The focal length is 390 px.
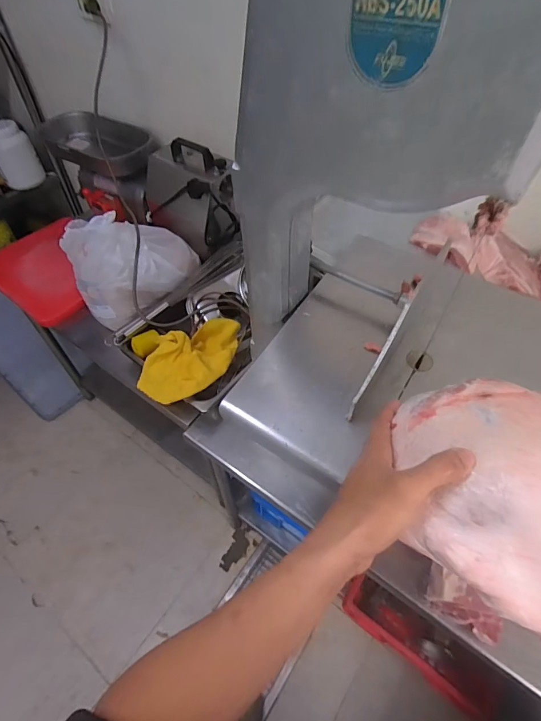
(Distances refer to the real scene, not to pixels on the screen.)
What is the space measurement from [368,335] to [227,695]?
425 mm

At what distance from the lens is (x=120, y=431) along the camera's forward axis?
186.4 centimetres

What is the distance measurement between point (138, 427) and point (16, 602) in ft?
2.583

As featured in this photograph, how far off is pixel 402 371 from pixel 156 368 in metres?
0.585

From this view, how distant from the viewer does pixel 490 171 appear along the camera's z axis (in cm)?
28.0

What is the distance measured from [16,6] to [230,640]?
2023 millimetres

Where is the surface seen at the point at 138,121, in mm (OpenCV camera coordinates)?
(-435, -788, 1248)

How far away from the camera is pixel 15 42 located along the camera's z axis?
141.3 cm

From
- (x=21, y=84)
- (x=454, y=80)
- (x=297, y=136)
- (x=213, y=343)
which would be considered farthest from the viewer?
(x=21, y=84)

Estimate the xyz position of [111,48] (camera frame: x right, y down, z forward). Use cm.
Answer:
(-45.9, -90.0, 108.8)

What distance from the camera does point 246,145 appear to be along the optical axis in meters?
0.393

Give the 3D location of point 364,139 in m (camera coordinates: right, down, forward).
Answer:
(0.078, -0.183, 0.317)

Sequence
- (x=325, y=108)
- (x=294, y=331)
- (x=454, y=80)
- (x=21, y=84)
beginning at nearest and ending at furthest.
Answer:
1. (x=454, y=80)
2. (x=325, y=108)
3. (x=294, y=331)
4. (x=21, y=84)

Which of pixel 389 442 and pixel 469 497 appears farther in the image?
pixel 389 442

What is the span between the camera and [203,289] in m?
1.026

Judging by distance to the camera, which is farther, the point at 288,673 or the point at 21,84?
the point at 21,84

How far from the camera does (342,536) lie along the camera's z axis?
11.18 inches

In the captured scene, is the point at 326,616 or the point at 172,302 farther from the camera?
the point at 326,616

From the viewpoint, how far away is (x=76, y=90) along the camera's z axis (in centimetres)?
160.5

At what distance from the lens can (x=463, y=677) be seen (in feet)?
3.554

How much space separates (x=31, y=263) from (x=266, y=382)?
3.429ft

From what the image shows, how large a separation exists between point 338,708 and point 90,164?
1.895m

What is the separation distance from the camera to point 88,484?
1.730 metres
